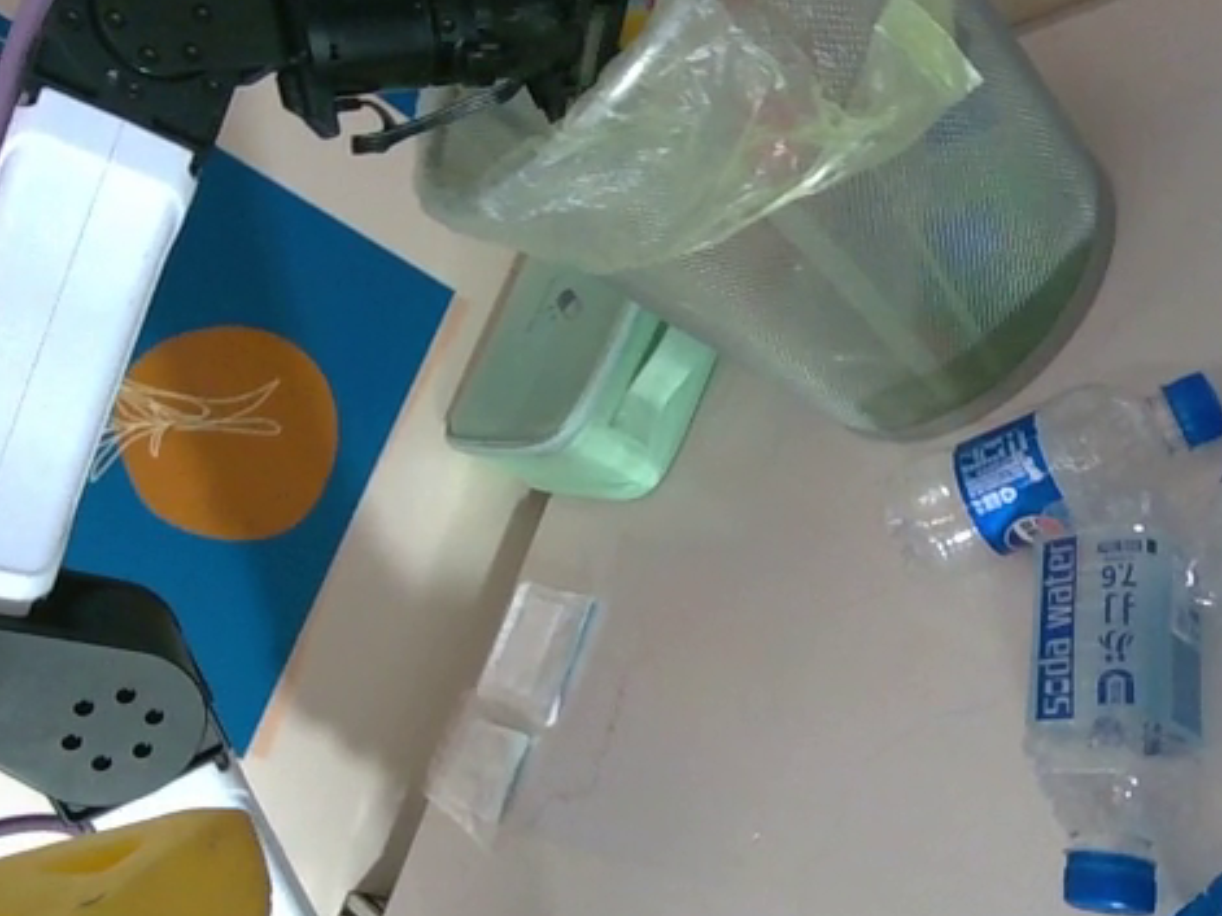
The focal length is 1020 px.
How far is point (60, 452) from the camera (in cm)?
35.7
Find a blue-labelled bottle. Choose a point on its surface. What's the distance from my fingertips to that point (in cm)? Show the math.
Where the fingertips would meet: at (751, 862), depth ~ 9.4 cm
Blue-labelled bottle: at (969, 504), depth ~ 46.2 cm
Forward = object depth - fingertip depth = 46.2 - 9.4 = 36.8 cm
Right of the fingertips ~ 10.4 cm
Down from the fingertips ~ -3.1 cm
Total distance = sqrt(forward**2 + right**2 + down**2) = sqrt(36.8**2 + 10.4**2 + (-3.1)**2) = 38.4 cm
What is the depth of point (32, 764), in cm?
36.1
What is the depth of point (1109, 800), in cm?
37.3
